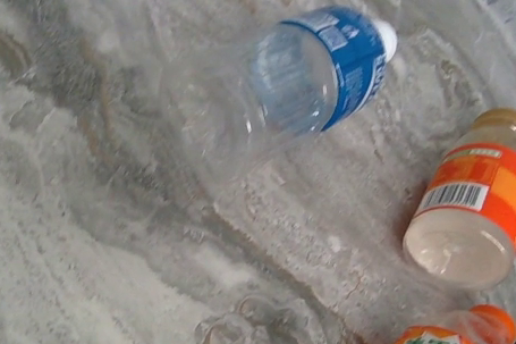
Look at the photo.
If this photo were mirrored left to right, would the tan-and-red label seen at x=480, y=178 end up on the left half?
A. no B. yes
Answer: B.
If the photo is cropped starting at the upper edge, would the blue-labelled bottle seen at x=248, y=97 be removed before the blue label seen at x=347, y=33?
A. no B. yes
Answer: A.
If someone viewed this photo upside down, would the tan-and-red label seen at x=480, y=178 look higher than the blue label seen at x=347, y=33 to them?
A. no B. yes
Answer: B.
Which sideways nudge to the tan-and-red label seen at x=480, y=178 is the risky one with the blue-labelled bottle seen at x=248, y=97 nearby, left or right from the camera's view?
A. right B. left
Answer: B.
